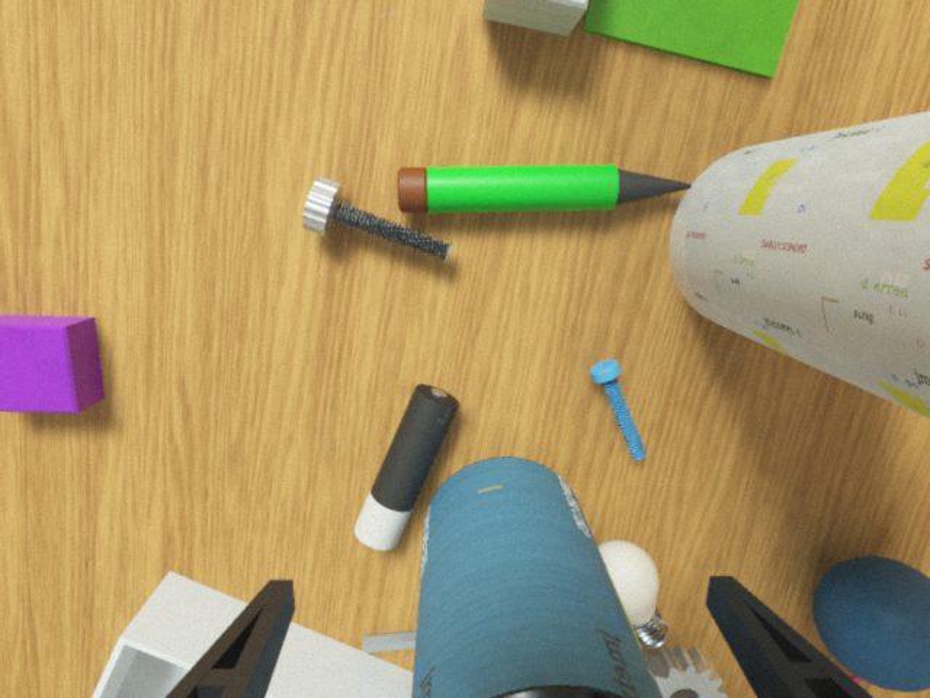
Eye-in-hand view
1. Give the distance from the end effector fingertips to the gear at (685, 674). A rough figure will do.
7 inches
2. For the next grasp on the battery at (406, 466), shift left or shift right?
left
3. lateral offset of the bolt at (332, 211) from the gripper fingers? A rough figure will do.
2 inches to the left
4. Which horizontal and vertical shift centers the end effector on the marker at (525, 188)? A rough figure will do.
1 inch to the right; 3 inches up
